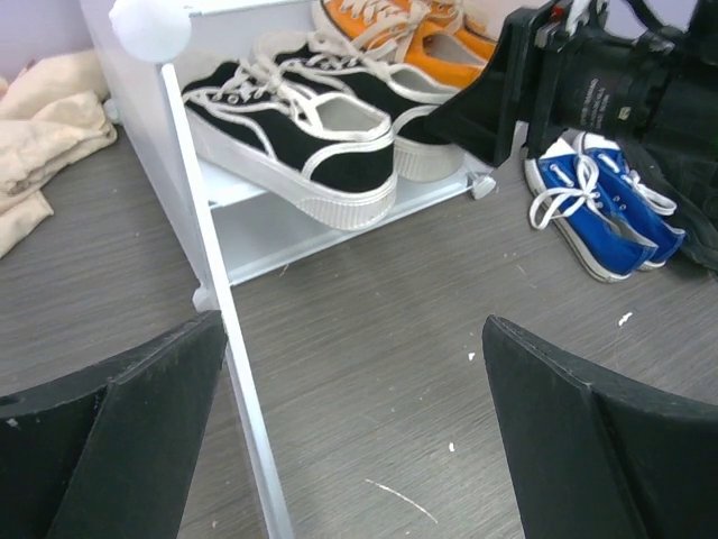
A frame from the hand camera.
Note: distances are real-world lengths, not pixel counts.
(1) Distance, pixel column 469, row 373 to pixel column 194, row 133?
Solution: 37.6 cm
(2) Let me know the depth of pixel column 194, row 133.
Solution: 36.6 cm
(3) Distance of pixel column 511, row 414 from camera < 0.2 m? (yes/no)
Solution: Yes
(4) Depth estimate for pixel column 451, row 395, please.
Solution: 48.3 cm
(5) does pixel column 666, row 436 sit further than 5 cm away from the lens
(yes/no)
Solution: Yes
